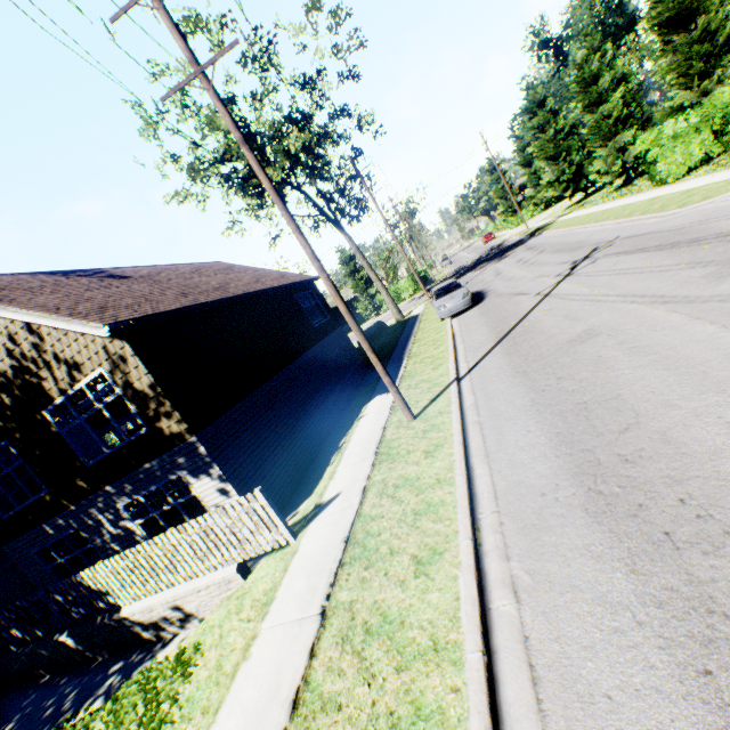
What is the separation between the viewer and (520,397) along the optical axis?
7.27 metres

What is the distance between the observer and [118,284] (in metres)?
13.4

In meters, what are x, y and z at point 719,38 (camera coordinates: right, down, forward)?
(19.56, -18.05, 20.16)

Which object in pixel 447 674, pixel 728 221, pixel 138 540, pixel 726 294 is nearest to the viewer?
pixel 447 674

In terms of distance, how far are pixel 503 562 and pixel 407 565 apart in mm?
1225

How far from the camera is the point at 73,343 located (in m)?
9.74

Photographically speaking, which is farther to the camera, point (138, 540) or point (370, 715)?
point (138, 540)

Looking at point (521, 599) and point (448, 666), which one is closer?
point (448, 666)

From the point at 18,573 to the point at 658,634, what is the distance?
29411 millimetres

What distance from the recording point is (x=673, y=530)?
336 cm

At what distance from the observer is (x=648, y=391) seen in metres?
5.27

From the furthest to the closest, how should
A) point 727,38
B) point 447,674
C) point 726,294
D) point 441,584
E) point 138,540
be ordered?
point 727,38, point 138,540, point 726,294, point 441,584, point 447,674

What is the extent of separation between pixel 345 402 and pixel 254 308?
659 centimetres

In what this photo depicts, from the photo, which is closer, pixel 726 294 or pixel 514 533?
pixel 514 533

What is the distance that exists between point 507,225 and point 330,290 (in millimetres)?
66981

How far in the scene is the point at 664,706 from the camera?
2.40m

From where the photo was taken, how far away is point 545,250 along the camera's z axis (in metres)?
22.0

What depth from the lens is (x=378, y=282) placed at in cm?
3091

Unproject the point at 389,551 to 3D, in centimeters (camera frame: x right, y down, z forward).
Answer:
(34, 261, 512)

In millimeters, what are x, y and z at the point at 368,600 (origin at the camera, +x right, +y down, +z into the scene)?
(49, 2909, 4508)

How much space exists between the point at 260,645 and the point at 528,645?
354cm

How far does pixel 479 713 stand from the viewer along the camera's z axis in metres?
2.83

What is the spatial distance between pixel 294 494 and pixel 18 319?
920cm
